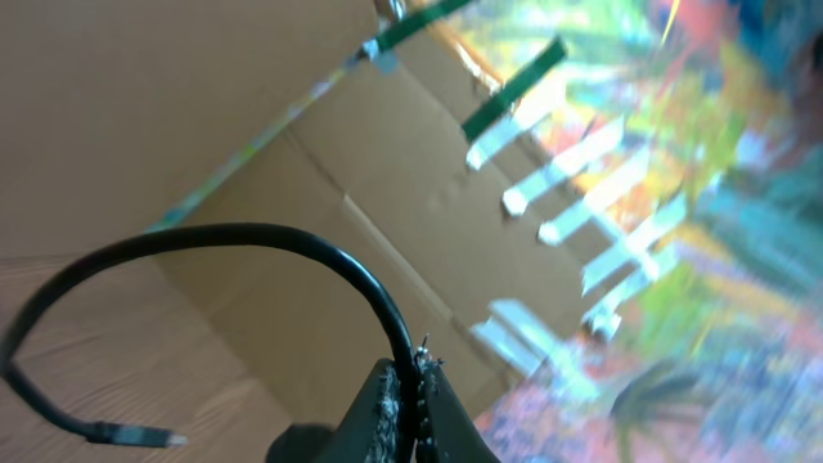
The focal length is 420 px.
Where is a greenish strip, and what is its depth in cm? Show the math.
Location: (495, 107)
Edges: (466, 134), (562, 45)
Apparent span = √((562 − 466)² + (134 − 45)²) = 131 px
Actual span ≈ 31.0 cm
Depth = focal length × actual span ÷ apparent span = 420 × 31.0 ÷ 131 = 99.4 cm
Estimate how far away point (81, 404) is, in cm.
58.0
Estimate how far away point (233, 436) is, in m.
0.772
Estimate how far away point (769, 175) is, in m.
0.971
